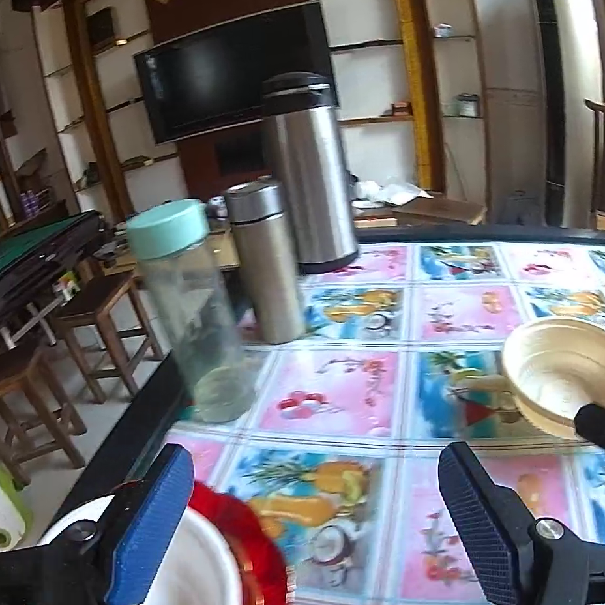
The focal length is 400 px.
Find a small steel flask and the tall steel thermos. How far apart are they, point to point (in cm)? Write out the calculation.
Small steel flask: pixel (265, 265), depth ≈ 42.9 cm
Tall steel thermos: pixel (308, 173), depth ≈ 54.9 cm
Difference in the image plane ≈ 16.6 cm
Depth difference = 54.9 − 42.9 = 12.0 cm
Straight-line distance = √(difference in the image plane² + depth difference²) = √(16.6² + 12.0²) = 20.5 cm
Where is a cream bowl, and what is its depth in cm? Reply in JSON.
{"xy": [572, 373], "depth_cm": 34.2}
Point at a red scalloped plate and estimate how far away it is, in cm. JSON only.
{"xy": [263, 565], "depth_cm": 21.8}
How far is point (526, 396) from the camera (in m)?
0.277
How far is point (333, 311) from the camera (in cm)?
52.3
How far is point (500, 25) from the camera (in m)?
1.526
